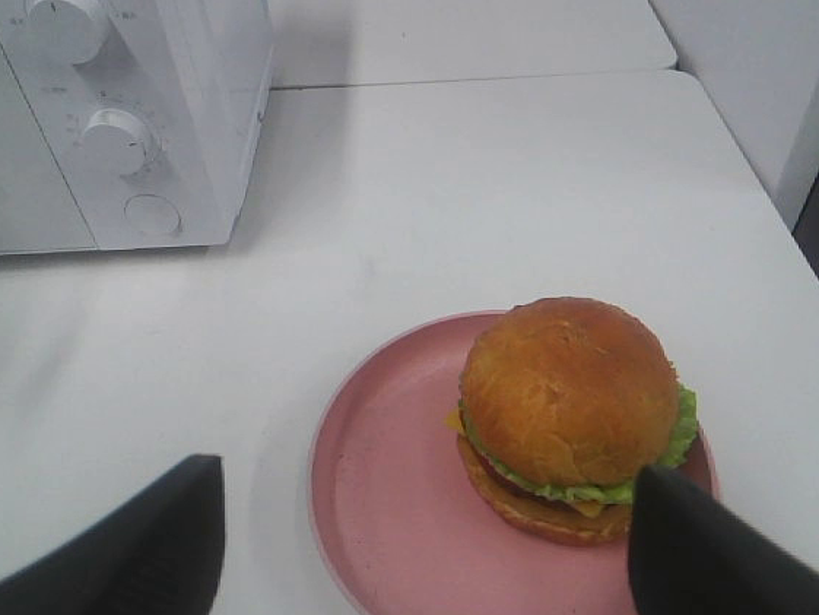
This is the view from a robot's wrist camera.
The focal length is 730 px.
Q: What forward distance along the tool axis separates the fingertips from the burger at (570, 408), in millimetres? Use a full sentence.
A: The gripper's remaining advance to be level with the burger at (570, 408) is 168 mm.
Q: Gripper vs the round pink plate at (393, 539) in the camera picture: move up or move down to point straight at it? Use a full sentence.
A: Judging by the wrist camera, the tool tip reaches alignment with the round pink plate at (393, 539) by moving down.
Q: fingertips to the round pink plate at (393, 539), forward component along the tool axis only, in millimetres? Use a full sentence.
A: Projected onto the approach axis, the distance from the fingertips to the round pink plate at (393, 539) comes to 195 mm.
Q: The gripper must shift which way to line up with the round pink plate at (393, 539), left or right? Use a full sentence.
A: Relative to my fingers, the round pink plate at (393, 539) is on my left.
Q: Is the burger at (570, 408) on the left or right of the gripper as seen in the photo? Use a full sentence.
A: From the hand's current position, the burger at (570, 408) is to the right.
